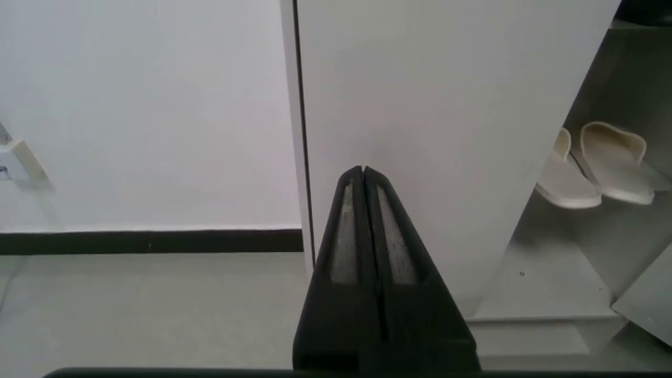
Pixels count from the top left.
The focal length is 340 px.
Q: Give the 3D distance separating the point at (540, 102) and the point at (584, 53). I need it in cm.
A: Close to 5.2 centimeters.
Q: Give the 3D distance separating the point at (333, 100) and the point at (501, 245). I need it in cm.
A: Close to 31.3 centimeters.
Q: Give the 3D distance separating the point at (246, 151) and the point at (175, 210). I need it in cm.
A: Close to 25.7 centimeters.
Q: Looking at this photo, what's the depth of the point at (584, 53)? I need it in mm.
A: Roughly 303 millimeters.
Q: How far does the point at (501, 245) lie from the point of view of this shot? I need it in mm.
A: About 467 millimeters.
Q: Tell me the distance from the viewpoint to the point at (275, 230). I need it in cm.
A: Approximately 85.7 centimeters.
